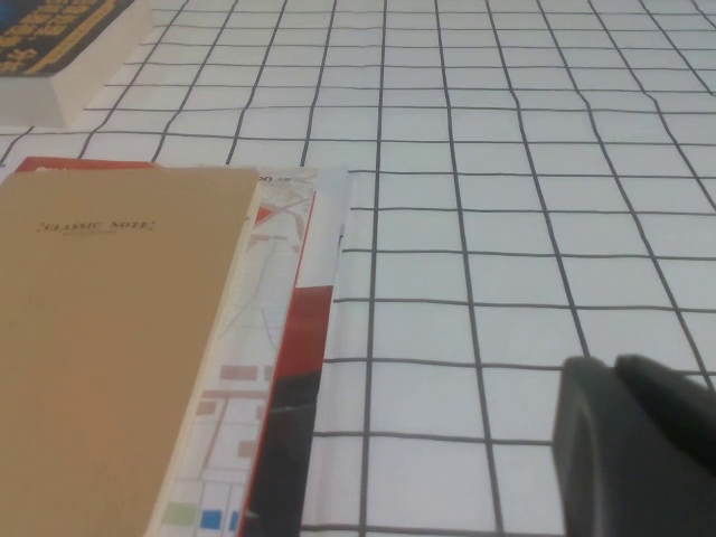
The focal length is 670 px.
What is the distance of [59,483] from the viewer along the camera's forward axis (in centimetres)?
21.9

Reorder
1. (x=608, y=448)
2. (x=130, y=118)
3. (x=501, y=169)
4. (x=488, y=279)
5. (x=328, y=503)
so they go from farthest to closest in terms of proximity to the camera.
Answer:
(x=130, y=118)
(x=501, y=169)
(x=488, y=279)
(x=328, y=503)
(x=608, y=448)

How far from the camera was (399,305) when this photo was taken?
0.321 metres

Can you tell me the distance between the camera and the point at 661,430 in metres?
0.091

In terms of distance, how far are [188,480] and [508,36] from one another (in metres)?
0.470

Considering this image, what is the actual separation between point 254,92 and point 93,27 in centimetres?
14.1

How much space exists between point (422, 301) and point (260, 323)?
0.270ft

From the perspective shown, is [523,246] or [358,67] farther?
[358,67]

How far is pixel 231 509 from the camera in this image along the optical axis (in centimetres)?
22.4

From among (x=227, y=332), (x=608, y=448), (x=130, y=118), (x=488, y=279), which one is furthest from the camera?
(x=130, y=118)

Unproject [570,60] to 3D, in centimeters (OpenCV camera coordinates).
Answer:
(17.1, -16.7, 52.6)

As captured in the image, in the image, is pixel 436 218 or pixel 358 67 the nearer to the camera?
pixel 436 218

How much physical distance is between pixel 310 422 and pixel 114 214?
0.485ft

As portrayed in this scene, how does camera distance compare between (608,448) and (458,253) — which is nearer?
(608,448)

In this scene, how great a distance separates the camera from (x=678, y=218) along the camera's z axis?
14.53 inches

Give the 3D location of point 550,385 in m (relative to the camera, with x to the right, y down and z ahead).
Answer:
(0.084, 0.046, 0.283)

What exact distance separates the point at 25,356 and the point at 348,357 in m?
0.129

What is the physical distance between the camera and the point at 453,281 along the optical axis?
334mm

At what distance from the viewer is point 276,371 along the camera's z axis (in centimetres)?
27.0

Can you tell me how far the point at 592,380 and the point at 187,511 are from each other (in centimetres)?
16.0

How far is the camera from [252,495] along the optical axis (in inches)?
9.29

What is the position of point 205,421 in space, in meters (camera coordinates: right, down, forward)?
(-0.052, 0.053, 0.248)

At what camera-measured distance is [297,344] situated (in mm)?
300
